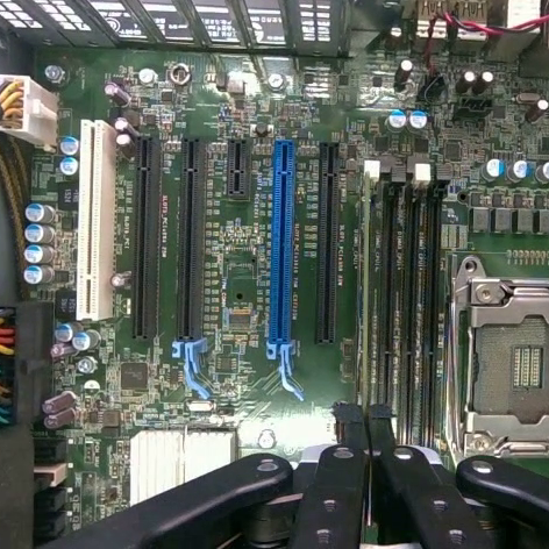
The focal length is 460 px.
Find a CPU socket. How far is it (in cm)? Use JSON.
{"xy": [529, 391], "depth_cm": 21.4}
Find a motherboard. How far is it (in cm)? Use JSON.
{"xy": [313, 235], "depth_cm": 21.3}
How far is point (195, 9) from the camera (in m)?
0.18
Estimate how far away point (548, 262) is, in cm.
21.7
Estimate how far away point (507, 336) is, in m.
0.21
